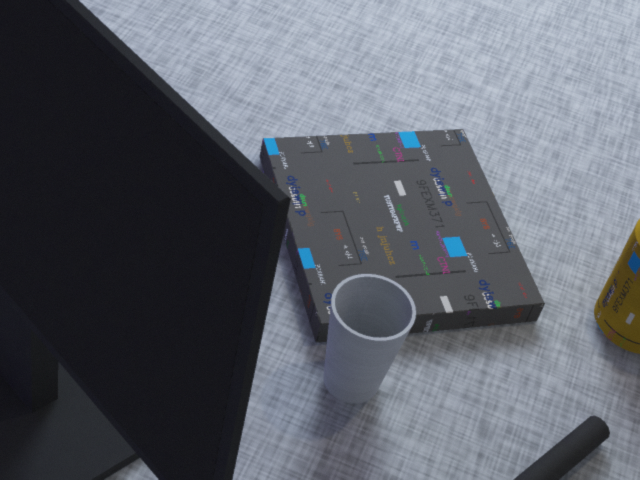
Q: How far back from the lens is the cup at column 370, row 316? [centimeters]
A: roughly 106.7 cm
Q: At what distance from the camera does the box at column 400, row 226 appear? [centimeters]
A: roughly 119.5 cm
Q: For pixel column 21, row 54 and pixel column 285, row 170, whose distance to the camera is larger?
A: pixel column 285, row 170
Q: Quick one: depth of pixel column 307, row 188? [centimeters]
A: roughly 121.0 cm
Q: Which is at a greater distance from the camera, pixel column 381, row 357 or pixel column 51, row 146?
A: pixel column 381, row 357
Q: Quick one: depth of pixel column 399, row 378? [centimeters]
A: roughly 110.1 cm
